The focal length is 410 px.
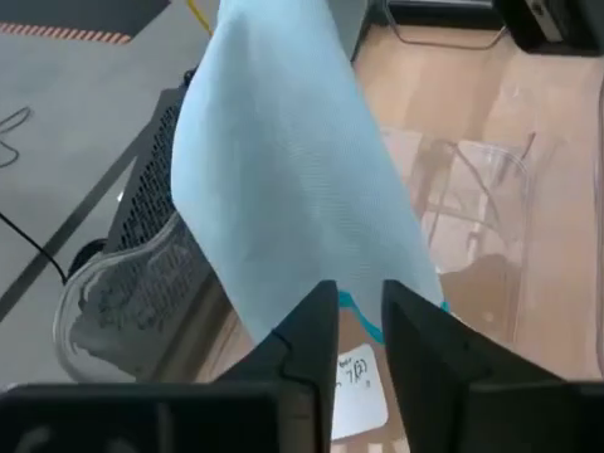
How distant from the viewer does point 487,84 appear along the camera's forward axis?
32.6cm

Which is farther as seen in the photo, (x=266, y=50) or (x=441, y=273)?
(x=441, y=273)

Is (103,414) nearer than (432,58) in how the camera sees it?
Yes

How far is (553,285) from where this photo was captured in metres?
0.22

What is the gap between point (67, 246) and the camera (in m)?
1.44

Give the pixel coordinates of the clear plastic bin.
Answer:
[469,215]

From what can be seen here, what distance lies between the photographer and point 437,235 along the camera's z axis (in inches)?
9.79

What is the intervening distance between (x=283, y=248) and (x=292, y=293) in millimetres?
16

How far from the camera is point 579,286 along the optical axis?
0.21 m

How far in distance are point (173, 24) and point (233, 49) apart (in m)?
2.54

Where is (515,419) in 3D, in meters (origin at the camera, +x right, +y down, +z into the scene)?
(0.024, 0.022, 0.045)

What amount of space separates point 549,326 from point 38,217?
1744 mm

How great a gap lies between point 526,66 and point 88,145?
1.81 meters

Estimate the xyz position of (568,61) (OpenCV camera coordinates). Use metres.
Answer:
(0.223, -0.139, 0.328)

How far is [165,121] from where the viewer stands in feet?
2.73

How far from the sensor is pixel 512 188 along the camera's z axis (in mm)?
261

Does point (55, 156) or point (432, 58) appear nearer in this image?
point (432, 58)

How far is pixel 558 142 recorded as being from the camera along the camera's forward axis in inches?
10.90
